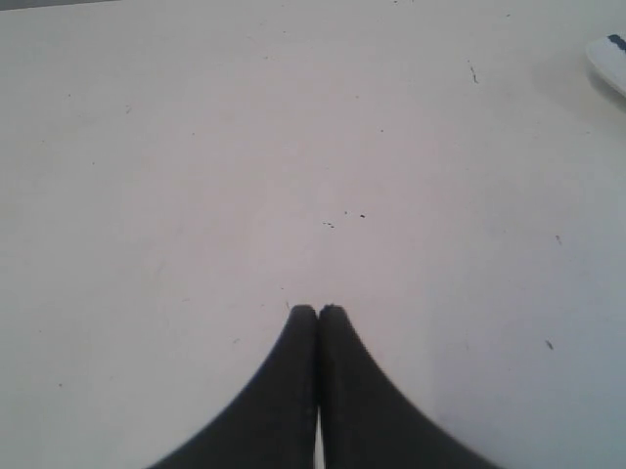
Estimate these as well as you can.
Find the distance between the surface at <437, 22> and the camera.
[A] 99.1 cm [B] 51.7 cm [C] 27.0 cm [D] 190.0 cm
[B]
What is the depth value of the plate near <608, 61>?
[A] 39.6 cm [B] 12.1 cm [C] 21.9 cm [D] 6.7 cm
[A]
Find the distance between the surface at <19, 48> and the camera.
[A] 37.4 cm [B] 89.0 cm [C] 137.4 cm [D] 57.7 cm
[D]
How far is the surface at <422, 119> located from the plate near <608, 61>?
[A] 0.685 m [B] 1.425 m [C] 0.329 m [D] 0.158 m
[D]
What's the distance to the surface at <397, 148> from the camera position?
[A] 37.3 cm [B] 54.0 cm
[A]
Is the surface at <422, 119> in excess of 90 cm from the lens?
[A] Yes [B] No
[B]
